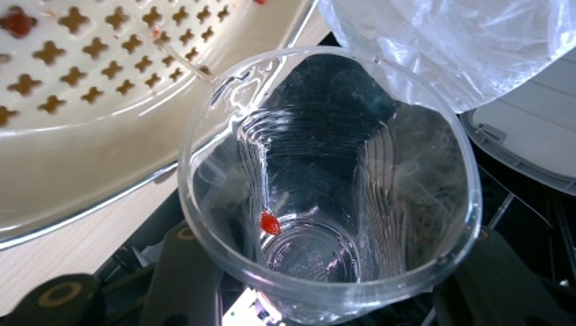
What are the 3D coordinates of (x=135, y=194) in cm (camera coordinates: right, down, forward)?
(-21.3, 4.5, 41.2)

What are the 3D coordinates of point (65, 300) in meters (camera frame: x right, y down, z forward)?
(-0.041, 0.026, 0.054)

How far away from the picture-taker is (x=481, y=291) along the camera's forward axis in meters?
0.055

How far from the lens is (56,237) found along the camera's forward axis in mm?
332

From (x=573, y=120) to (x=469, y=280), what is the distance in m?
0.549

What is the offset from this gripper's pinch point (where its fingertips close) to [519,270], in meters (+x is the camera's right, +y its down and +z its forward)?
(0.039, 0.016, -0.052)

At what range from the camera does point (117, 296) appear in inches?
2.50

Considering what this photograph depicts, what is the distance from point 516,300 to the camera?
0.174ft

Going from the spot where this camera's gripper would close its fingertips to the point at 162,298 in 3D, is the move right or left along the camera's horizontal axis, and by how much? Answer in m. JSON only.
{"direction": "left", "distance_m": 0.032}

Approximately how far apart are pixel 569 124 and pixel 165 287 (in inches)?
23.74

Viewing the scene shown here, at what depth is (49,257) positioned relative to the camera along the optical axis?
0.351 meters

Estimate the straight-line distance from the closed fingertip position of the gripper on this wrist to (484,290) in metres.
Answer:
0.066

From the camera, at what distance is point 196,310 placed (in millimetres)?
52

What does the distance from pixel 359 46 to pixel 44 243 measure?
0.395 m

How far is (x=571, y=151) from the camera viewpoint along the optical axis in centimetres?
48.5

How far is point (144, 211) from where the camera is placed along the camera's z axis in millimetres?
485

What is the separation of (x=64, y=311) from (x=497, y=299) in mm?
78

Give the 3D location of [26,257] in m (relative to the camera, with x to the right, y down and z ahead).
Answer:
(-0.281, 0.102, 0.316)

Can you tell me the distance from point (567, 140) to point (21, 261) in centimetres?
76.5

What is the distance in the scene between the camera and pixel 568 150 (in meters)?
0.485
